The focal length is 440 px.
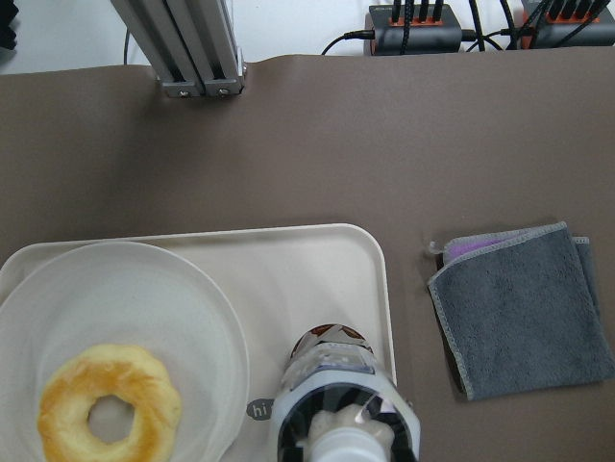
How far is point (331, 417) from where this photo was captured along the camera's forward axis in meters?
0.176

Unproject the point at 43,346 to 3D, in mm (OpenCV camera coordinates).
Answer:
(-206, 91, 345)

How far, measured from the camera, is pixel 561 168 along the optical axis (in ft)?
1.247

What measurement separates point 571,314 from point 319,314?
0.201 meters

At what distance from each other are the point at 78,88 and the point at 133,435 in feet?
0.935

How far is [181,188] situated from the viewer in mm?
370

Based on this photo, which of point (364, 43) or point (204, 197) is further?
point (364, 43)

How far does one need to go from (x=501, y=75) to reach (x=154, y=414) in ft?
1.287

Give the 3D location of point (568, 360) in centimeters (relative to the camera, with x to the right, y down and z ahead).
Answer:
(20.5, 10.3, 34.9)

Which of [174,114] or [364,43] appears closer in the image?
[174,114]

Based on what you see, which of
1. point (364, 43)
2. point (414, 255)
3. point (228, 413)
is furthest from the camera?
point (364, 43)

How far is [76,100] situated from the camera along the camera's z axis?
379mm

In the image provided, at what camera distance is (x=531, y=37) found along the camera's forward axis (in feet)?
1.487

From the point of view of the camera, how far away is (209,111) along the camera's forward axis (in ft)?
1.247

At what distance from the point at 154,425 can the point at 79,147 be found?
232 mm

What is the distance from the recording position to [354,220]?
0.370m

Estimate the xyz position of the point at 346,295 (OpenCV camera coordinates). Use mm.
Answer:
(31, 54, 361)

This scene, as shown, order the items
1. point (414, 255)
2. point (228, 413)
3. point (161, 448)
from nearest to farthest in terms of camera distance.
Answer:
1. point (161, 448)
2. point (228, 413)
3. point (414, 255)

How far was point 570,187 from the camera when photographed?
37.8cm

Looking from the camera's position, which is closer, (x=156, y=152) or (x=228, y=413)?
(x=228, y=413)

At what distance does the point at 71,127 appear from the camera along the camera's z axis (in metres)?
0.376

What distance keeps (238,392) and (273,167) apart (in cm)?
18.1

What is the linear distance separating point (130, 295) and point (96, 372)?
0.061 meters
